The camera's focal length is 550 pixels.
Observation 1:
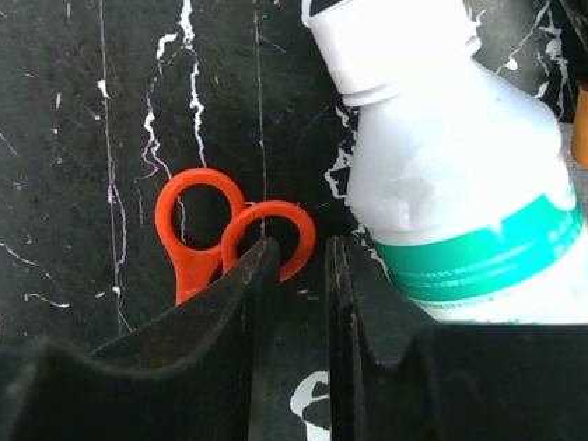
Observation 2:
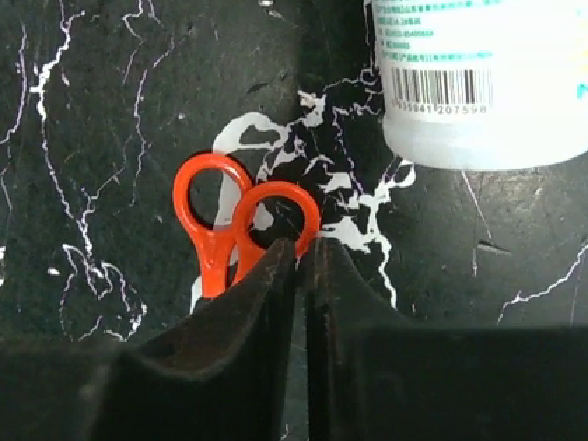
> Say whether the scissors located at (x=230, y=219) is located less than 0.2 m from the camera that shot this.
yes
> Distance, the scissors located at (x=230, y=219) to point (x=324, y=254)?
0.045 m
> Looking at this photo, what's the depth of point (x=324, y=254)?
0.127 m
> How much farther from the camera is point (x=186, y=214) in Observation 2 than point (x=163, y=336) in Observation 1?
0.082 m
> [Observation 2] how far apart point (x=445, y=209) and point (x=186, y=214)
0.074 m
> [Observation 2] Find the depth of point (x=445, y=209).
0.150 m
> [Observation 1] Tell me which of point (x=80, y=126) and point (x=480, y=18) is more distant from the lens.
point (x=80, y=126)
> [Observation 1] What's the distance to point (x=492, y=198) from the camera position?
0.097 m
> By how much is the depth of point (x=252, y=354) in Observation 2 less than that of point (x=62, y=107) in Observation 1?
0.062 m
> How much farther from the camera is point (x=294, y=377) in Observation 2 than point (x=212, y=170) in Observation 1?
0.041 m
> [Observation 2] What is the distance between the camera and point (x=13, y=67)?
0.152 m
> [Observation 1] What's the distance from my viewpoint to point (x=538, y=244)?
0.100 m
